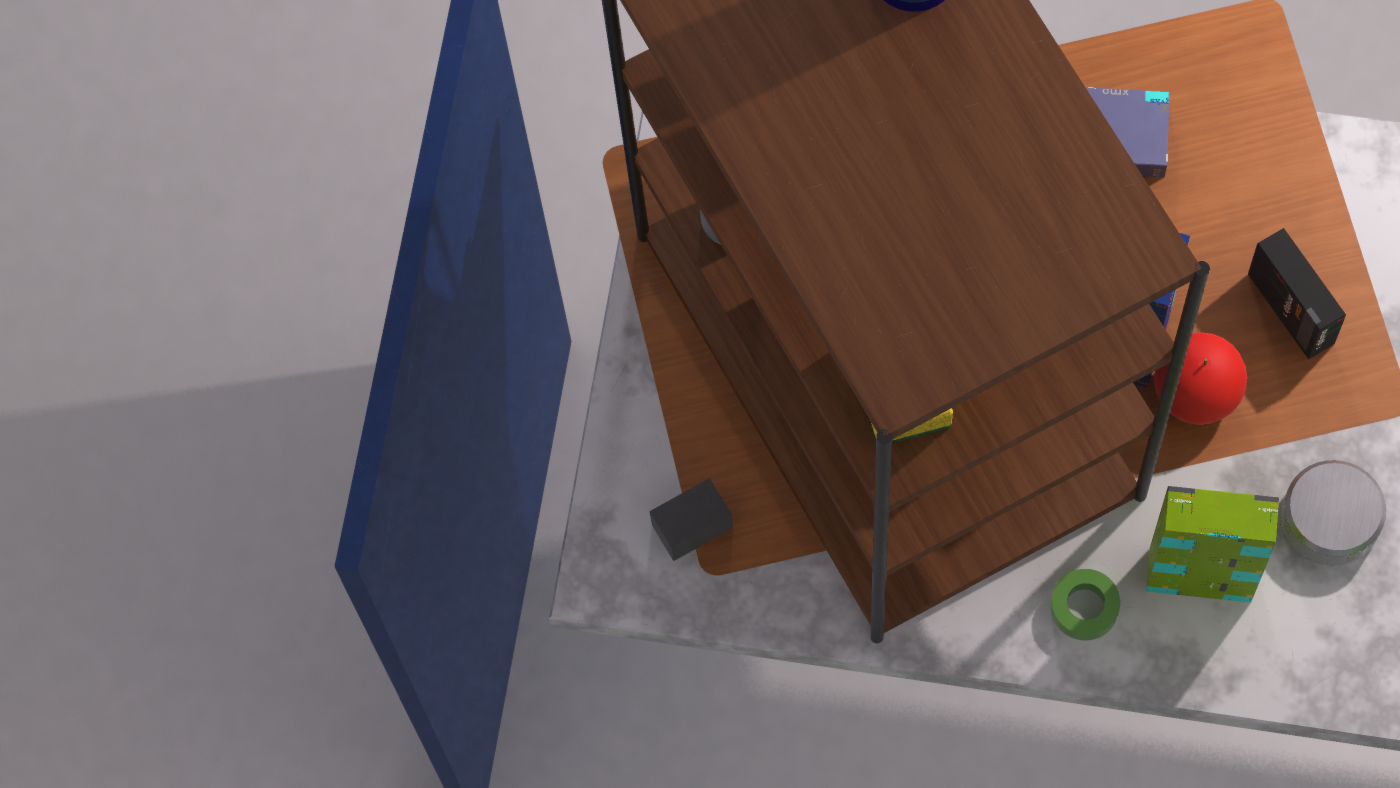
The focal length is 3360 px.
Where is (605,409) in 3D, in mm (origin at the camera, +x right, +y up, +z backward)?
(-82, -13, -2924)

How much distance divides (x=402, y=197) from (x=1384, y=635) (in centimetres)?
154.4

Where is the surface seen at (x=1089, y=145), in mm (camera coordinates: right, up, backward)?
(280, 179, -2418)

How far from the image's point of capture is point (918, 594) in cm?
283.9

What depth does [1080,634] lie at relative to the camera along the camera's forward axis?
2.822m

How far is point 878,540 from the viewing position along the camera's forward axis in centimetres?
256.5

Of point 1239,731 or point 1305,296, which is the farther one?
point 1239,731

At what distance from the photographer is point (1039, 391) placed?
253.7 cm

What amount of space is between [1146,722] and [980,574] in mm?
952

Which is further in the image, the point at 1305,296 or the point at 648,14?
the point at 1305,296

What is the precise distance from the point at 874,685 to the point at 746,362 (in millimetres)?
930

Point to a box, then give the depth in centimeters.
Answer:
(1296, 293), 285.6 centimeters

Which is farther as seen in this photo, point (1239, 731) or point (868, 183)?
point (1239, 731)

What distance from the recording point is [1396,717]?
9.202 feet

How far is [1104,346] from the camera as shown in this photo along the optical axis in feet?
8.356

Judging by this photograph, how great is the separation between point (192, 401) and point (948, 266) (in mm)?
1701

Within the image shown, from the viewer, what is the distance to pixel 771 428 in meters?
2.894

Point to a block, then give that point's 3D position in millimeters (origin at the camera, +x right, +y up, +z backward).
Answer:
(691, 519), at (-7, -106, -2845)

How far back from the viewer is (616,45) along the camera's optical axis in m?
2.597
